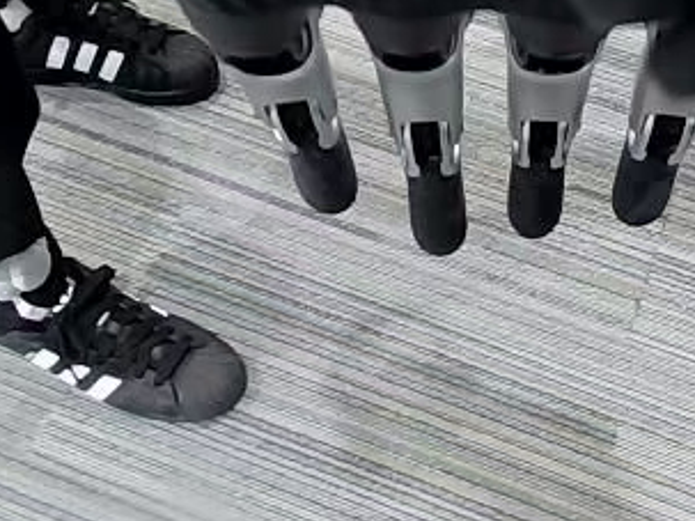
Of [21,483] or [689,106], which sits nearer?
[689,106]

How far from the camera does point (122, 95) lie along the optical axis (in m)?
0.746

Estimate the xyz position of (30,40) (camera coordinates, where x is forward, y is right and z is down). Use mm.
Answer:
(741, -281, -198)

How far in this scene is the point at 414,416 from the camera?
1.908 ft

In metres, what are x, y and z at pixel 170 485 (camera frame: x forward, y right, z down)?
(0.593, -0.137, 0.179)

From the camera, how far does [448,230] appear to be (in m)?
0.186

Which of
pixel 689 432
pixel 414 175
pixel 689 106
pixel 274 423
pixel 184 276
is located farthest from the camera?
pixel 184 276

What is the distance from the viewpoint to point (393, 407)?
0.588m

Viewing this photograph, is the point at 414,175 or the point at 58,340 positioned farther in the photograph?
the point at 58,340

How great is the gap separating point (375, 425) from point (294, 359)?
0.297ft

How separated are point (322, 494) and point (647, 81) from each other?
50.5 cm

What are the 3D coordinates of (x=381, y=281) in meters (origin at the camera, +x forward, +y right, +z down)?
(0.637, 0.031, 0.019)

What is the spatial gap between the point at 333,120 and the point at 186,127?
2.014ft

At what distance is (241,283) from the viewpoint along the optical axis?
2.156ft

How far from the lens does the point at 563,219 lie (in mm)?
634

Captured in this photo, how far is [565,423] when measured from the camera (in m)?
0.556

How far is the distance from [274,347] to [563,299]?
0.251 meters

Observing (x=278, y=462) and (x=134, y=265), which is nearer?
(x=278, y=462)

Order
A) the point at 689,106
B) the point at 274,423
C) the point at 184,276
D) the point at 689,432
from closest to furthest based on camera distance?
the point at 689,106, the point at 689,432, the point at 274,423, the point at 184,276

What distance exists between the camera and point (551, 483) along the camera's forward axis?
1.767 ft

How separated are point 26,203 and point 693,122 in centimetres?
41.6

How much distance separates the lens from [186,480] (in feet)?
1.944

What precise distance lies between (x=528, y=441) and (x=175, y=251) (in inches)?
13.91
